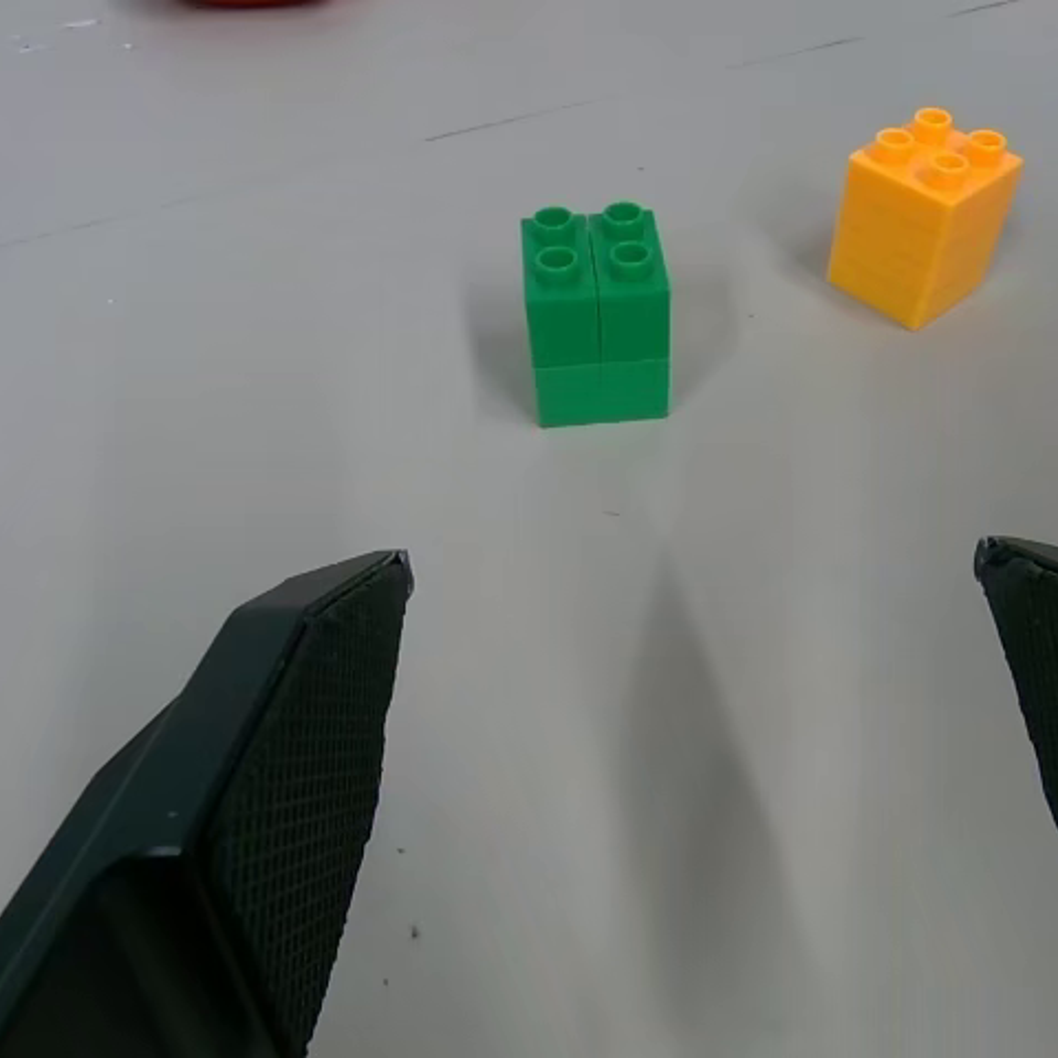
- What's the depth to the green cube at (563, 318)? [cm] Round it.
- Around 18 cm.
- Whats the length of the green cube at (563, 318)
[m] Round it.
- Around 0.04 m.
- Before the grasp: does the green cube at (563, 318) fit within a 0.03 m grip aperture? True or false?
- True.
